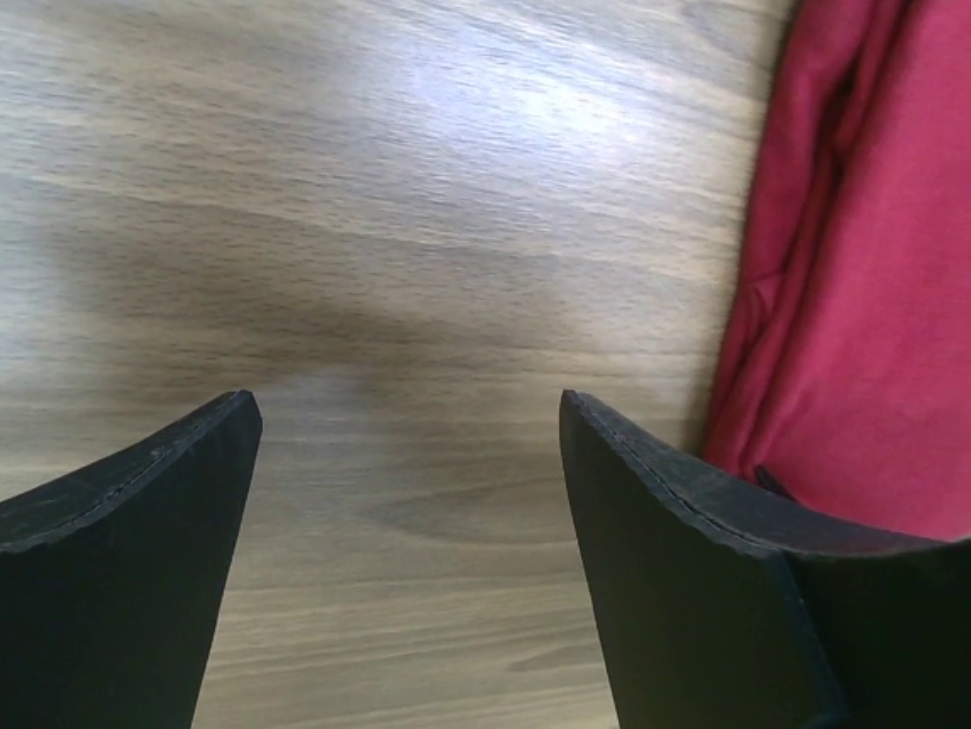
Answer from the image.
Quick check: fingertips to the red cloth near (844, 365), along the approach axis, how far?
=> About 0.037 m
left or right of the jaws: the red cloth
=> Right
